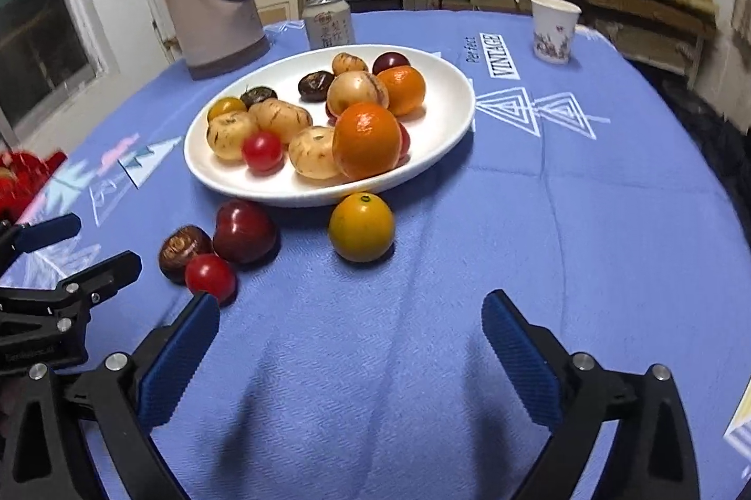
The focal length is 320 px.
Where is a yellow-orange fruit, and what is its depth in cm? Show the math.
Pixel: (361, 227)
Opposite edges: (361, 192), (361, 263)
Apparent span = 263 − 192 = 71 px
True span ≈ 3.9 cm
Depth = focal length × true span ÷ apparent span = 320 × 3.9 ÷ 71 = 17.6 cm
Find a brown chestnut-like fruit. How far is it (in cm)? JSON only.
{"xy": [181, 247], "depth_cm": 19.4}
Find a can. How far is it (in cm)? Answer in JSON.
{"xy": [329, 22], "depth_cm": 37.2}
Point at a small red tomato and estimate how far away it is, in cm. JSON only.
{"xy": [210, 277], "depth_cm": 17.0}
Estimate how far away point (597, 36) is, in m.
0.397
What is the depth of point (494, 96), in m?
0.298
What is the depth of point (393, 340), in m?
0.153
